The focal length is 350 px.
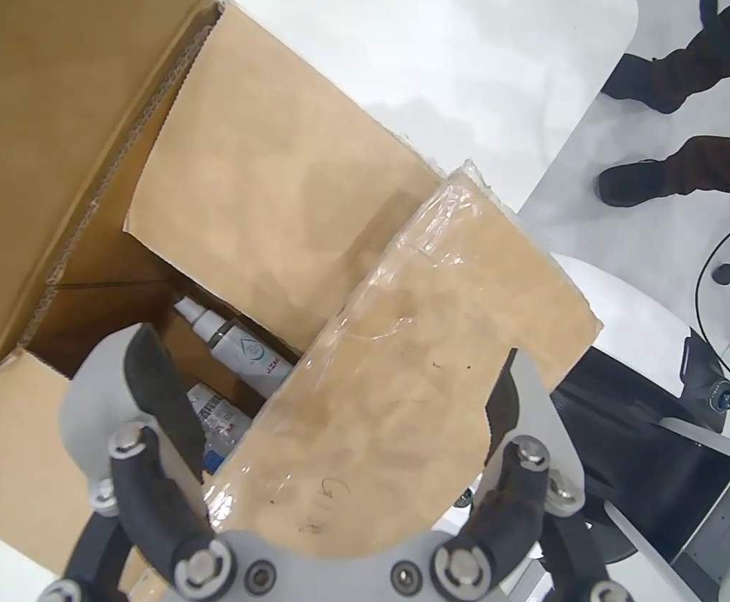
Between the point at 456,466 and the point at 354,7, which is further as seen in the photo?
the point at 354,7

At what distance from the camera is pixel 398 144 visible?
16.8 centimetres

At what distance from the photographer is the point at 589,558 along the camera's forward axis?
69 millimetres

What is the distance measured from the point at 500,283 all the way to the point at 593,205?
102.6 centimetres

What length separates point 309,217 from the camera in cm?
17.7

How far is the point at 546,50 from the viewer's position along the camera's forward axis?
0.33m

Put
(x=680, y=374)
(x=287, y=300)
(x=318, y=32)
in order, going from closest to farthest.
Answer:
(x=287, y=300)
(x=318, y=32)
(x=680, y=374)

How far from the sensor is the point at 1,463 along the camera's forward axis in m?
0.15

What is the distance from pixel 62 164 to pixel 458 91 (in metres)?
0.31

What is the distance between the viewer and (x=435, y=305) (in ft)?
0.55

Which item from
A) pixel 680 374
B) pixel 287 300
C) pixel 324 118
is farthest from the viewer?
pixel 680 374

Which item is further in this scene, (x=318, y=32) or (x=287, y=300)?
(x=318, y=32)

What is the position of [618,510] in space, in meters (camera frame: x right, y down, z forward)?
(0.469, 0.382, 0.603)

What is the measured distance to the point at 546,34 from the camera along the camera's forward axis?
0.33 metres

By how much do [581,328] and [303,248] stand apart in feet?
0.47

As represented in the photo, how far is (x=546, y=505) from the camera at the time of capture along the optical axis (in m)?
0.08

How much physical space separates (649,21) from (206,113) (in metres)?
1.34

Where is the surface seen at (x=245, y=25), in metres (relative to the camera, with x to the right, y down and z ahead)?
(-0.053, -0.123, 0.156)

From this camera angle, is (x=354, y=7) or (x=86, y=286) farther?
(x=354, y=7)

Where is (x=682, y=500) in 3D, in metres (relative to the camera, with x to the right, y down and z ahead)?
(0.573, 0.353, 0.582)

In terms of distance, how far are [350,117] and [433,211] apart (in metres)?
0.06

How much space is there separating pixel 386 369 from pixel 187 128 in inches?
6.05

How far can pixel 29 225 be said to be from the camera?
5.75 inches
